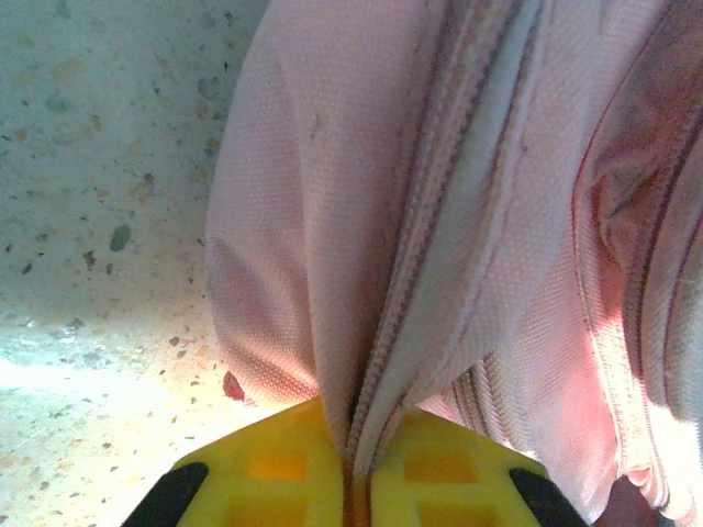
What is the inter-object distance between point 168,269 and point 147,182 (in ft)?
0.064

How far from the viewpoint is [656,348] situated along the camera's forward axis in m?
0.107

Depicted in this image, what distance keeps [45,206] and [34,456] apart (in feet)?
0.184

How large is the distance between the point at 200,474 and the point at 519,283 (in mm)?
55

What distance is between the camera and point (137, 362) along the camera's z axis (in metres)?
0.096

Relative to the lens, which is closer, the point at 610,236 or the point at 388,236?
the point at 388,236

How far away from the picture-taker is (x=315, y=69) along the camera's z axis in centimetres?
6.4

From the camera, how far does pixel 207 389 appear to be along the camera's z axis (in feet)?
0.369

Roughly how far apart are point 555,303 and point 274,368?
7.1 centimetres

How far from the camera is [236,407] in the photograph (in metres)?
0.122

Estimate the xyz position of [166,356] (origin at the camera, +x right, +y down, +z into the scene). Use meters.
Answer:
(-0.044, 0.022, 0.100)

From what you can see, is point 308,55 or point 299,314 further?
point 299,314

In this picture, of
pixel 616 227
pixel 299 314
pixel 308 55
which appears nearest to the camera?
pixel 308 55

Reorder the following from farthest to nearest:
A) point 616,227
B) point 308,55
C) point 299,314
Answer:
point 616,227 > point 299,314 > point 308,55

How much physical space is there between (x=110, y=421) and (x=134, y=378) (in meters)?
0.012

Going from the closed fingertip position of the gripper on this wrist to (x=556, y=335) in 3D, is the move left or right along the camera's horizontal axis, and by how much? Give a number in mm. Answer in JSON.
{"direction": "right", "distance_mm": 52}

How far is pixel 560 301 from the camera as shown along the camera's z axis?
109 mm

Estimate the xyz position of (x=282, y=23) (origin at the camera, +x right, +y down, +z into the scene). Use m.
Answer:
(-0.011, -0.037, 0.066)

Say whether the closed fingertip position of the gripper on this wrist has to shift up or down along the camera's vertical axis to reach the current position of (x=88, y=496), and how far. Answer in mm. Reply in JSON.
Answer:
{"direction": "down", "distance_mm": 23}

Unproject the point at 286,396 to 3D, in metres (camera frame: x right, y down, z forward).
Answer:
(-0.015, 0.030, 0.095)

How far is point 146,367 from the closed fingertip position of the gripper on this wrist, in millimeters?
50

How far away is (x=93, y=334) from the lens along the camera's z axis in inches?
3.44

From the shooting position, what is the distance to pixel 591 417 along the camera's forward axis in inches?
5.08

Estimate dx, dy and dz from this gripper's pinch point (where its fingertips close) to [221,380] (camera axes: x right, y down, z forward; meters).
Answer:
(-0.036, -0.003, 0.021)

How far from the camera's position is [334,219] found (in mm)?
67

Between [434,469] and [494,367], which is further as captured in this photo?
[494,367]

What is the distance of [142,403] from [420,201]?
83 mm
